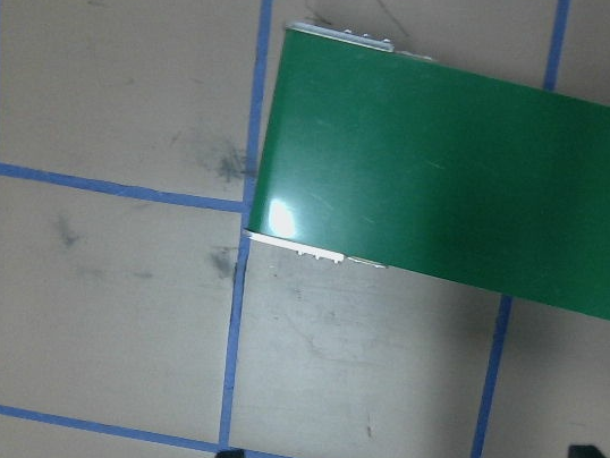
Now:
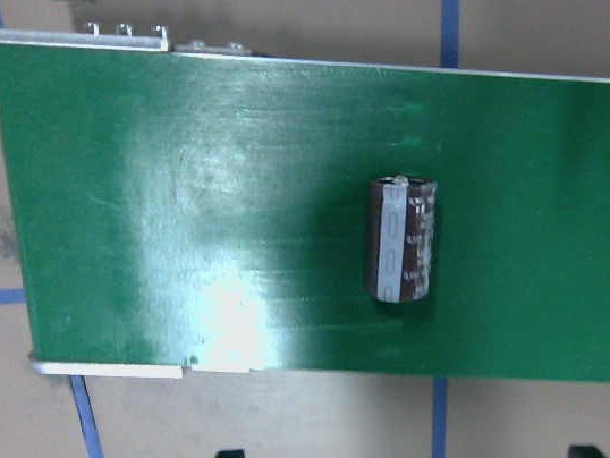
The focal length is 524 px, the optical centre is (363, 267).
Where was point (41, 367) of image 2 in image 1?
[250, 236]
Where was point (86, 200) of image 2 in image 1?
[319, 132]
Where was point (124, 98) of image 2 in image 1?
[361, 76]
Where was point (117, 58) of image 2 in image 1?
[363, 52]
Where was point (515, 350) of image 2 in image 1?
[567, 288]
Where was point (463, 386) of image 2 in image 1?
[516, 337]
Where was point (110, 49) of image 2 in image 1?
[361, 45]
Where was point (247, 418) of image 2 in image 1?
[352, 331]
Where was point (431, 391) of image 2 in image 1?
[491, 337]
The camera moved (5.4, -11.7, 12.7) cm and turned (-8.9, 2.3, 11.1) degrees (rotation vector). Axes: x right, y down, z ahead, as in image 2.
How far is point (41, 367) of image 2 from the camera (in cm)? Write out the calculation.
In image 1: (250, 236)
Lens distortion: small
With the camera's turn undone = (250, 236) rotated by (8.9, -2.3, -11.1) degrees = (214, 178)
Parallax in y = 178 - 367 = -189 px
Pixels from centre = 178 - 267 = -89 px
Depth = (focal length * move down - pixels from centre * move ahead) / parallax = (524 * (-11.7) - (-89) * 12.7) / (-189) = (-6130.8 - (-1130.3)) / (-189) = -5000.5 / (-189) = 26.5 cm
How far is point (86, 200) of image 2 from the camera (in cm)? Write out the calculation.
In image 1: (319, 132)
Lens distortion: small
With the camera's turn undone = (319, 132) rotated by (8.9, -2.3, -11.1) degrees = (260, 54)
Parallax in x = 260 - 86 = 174 px
Pixels from centre = 260 - 363 = -103 px
Depth = (focal length * move right - pixels from centre * move ahead) / parallax = (524 * 5.4 - (-103) * 12.7) / 174 = (2829.6 - (-1308.1)) / 174 = 4137.7 / 174 = 23.8 cm
